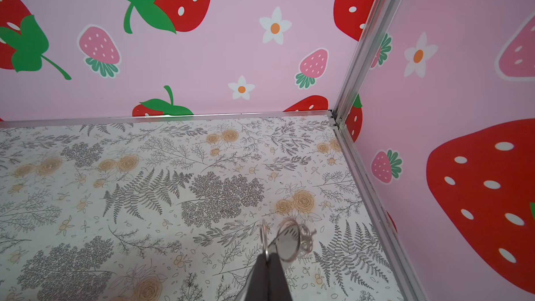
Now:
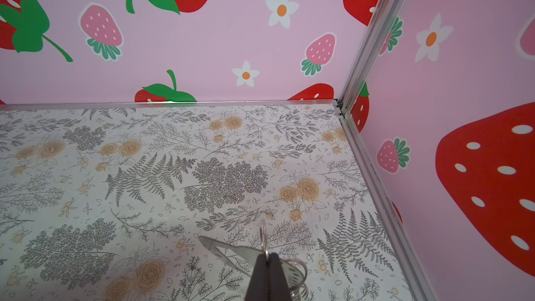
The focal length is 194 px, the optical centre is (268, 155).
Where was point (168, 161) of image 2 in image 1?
[166, 176]
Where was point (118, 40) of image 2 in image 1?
[116, 58]
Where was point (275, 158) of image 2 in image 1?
[271, 171]
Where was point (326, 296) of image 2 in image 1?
out of view
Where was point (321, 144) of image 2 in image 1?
[316, 156]
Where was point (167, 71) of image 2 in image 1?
[164, 87]
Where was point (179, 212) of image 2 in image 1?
[176, 228]
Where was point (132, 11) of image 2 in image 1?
[130, 32]
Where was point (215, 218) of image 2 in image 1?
[212, 233]
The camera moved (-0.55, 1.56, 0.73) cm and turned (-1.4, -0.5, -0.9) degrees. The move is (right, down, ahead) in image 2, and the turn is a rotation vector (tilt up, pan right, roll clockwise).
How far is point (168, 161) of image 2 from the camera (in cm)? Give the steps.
Match in image 1: (166, 176)
Lens distortion: small
Without the rotation = (166, 176) rotated by (1.4, 0.5, 0.9) degrees = (168, 170)
Parallax in y = 170 − 161 = 9 px, too small to triangulate
Depth by eye ≈ 38.3 cm
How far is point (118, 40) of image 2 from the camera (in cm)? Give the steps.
Match in image 1: (116, 58)
Lens distortion: small, but non-square pixels can throw off triangulation
Depth by eye ≈ 38.6 cm
